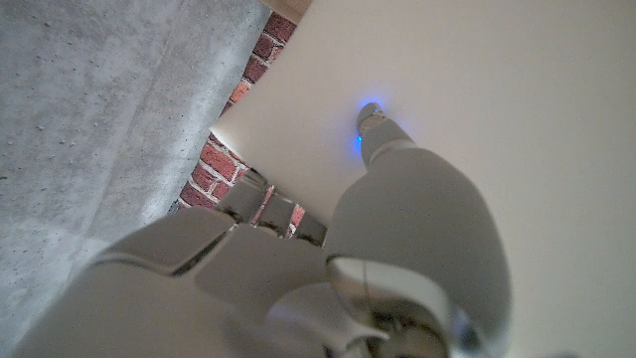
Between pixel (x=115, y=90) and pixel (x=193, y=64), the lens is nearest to pixel (x=115, y=90).
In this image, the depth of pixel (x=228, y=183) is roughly 28 inches.
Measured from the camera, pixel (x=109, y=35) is 16 inches away.
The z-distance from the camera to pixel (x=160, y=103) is 22 inches.
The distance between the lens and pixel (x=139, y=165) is 24 inches.
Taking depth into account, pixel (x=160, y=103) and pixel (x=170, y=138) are 5 inches apart.
